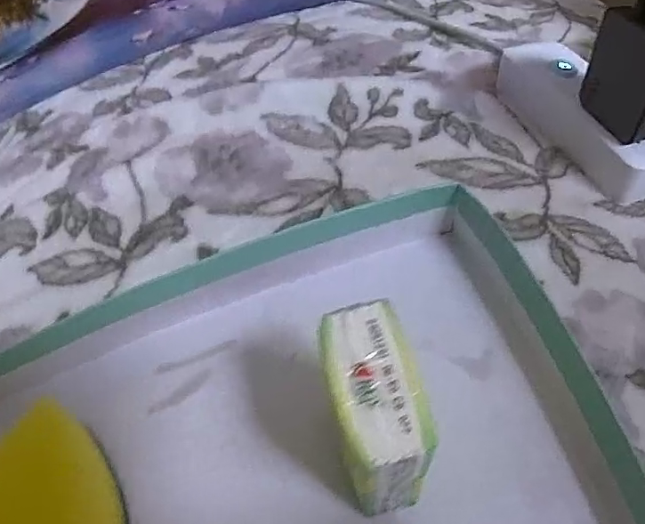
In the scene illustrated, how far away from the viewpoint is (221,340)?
0.228 meters

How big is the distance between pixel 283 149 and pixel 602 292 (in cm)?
18.0

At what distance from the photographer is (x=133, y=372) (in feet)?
0.733

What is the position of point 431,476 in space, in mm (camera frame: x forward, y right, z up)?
(182, 39, -76)

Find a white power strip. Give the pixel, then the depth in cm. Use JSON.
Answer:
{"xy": [584, 133], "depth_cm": 26.3}

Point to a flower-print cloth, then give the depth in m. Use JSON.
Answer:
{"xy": [273, 151], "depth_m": 0.299}

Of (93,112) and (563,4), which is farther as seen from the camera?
(563,4)

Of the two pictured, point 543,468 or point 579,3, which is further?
point 579,3

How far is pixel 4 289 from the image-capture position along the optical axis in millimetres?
271

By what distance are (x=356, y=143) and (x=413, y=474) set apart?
7.85 inches

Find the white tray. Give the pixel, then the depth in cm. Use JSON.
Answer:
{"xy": [504, 258], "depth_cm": 21.3}

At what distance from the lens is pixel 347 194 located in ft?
0.898

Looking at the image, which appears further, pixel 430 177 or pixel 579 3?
pixel 579 3

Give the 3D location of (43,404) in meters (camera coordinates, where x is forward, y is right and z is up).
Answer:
(0.187, -0.109, -0.048)

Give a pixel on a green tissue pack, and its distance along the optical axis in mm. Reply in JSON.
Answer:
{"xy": [380, 409], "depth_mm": 135}

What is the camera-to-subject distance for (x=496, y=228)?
21.4 centimetres

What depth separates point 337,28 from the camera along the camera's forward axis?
38.1 cm

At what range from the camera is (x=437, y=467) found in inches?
7.24

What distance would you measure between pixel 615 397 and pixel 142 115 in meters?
0.314

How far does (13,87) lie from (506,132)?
1.173ft

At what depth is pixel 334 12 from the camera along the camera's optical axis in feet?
1.315

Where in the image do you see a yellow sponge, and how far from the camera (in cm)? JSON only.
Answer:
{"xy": [14, 516], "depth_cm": 16.1}
